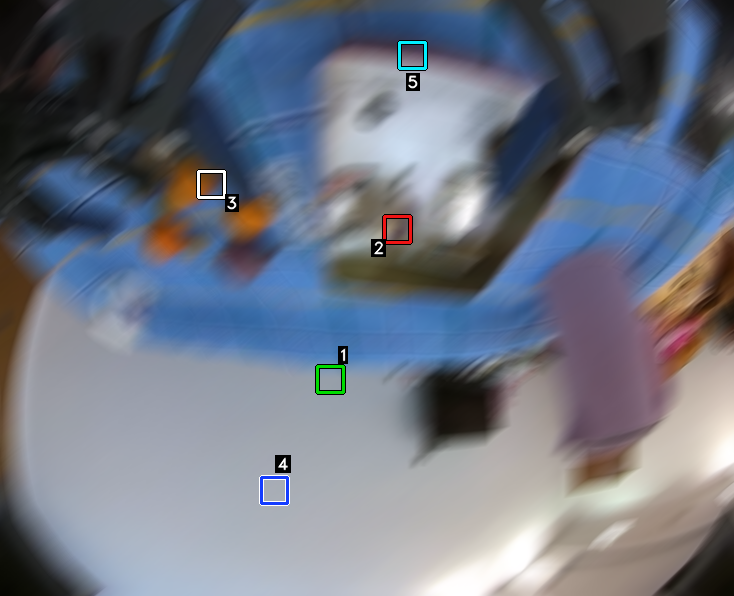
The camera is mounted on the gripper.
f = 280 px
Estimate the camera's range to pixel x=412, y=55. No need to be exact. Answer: That's 98 millimeters.
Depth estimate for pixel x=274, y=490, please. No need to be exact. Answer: Roughly 1040 millimeters.
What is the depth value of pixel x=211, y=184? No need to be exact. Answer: Approximately 186 millimeters.
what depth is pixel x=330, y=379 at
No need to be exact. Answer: The camera is 1498 millimeters from pixel x=330, y=379.
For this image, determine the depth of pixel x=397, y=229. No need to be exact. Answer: 203 millimeters.
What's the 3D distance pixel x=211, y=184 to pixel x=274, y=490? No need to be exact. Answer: Best guess: 1447 millimeters.
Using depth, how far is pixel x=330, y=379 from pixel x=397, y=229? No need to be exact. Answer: Estimated: 1444 millimeters.
